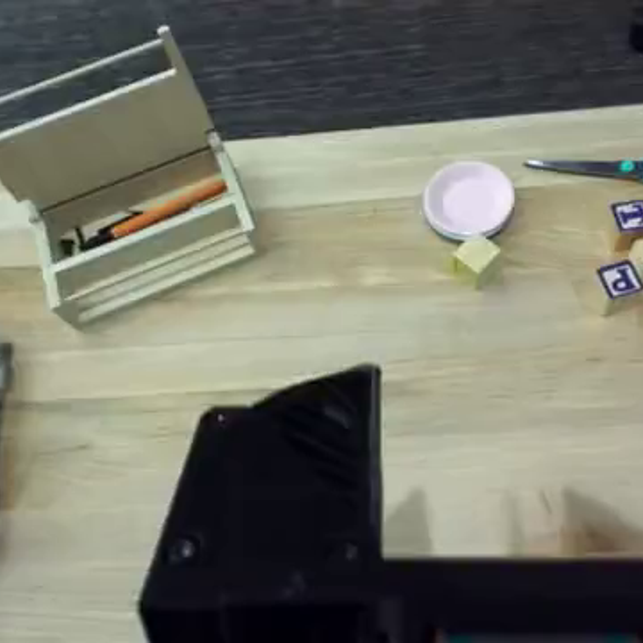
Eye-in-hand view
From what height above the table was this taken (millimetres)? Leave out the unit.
498
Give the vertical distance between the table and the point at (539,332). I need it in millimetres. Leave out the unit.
0
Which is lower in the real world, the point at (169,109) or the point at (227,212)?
point at (227,212)
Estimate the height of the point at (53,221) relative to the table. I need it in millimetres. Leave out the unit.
31
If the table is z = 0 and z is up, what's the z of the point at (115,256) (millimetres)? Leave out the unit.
31
